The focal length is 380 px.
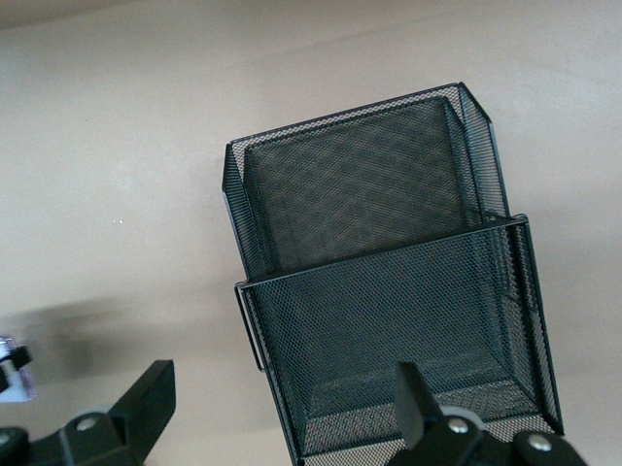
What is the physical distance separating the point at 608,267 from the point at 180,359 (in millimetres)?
555

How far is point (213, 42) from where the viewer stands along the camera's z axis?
0.444 meters

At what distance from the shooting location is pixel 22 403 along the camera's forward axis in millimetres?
528

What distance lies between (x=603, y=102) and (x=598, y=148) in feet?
0.167

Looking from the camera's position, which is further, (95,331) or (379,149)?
(95,331)

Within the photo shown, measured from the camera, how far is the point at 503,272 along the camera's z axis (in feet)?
1.199

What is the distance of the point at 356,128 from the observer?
447 mm

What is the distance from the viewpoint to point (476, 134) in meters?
0.354

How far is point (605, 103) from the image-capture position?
1.397 ft

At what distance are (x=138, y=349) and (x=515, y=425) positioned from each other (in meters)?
0.455

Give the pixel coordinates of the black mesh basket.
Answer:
(389, 291)

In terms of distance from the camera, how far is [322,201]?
18.16 inches

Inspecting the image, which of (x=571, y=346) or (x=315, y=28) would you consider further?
(x=571, y=346)

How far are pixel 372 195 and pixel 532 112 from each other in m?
0.206

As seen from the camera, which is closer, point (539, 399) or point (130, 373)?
point (539, 399)

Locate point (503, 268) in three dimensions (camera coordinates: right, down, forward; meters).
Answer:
(0.185, 0.033, 0.363)

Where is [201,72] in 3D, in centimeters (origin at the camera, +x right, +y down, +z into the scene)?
(-13.4, -19.5, 45.0)

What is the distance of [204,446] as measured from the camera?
0.519 metres
